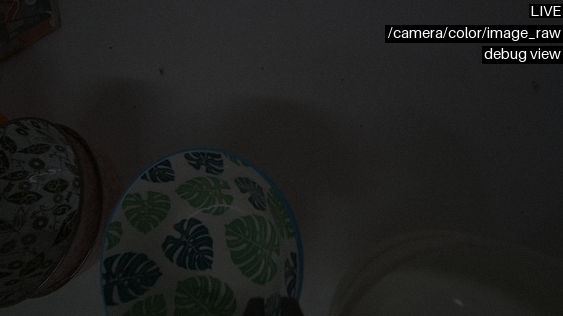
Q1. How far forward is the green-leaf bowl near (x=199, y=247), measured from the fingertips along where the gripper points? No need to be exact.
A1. 83 mm

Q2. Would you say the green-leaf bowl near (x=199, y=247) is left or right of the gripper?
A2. Left

